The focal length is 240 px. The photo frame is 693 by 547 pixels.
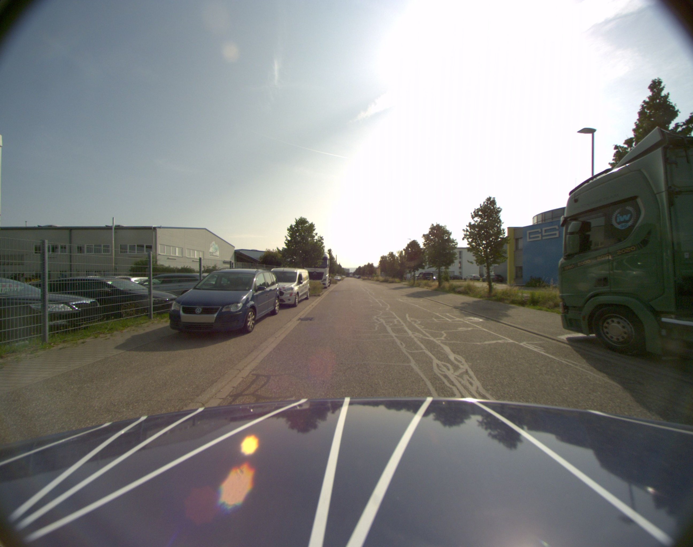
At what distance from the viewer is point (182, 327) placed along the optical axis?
523 centimetres

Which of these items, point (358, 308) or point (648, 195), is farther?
point (358, 308)

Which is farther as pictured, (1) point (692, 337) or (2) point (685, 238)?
(2) point (685, 238)

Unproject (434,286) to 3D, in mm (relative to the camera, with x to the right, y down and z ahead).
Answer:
(8124, 1011, 22822)

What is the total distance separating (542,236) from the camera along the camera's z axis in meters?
25.9

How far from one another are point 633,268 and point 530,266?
2776cm

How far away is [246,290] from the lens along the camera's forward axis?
7.58 meters

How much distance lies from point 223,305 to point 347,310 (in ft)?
20.1

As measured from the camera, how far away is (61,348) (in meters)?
5.07

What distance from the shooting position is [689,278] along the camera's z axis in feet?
12.2

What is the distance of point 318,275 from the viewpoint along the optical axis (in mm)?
24003

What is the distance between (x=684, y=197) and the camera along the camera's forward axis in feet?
12.6

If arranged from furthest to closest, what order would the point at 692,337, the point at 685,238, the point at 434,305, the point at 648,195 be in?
the point at 434,305 > the point at 648,195 > the point at 685,238 > the point at 692,337

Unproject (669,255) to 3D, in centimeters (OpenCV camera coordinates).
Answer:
(494, -32, 374)

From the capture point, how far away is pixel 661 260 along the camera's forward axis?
384 centimetres

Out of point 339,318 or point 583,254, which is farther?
point 339,318

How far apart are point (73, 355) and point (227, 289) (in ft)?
11.5

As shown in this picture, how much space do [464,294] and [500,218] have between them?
5.37 metres

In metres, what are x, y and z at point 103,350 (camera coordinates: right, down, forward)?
(-5.11, 1.56, 5.09)

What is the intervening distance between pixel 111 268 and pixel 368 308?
3393cm

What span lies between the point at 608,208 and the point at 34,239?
160ft

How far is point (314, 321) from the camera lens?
28.1ft

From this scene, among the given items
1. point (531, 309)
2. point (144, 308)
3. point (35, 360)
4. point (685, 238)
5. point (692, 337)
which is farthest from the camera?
point (531, 309)
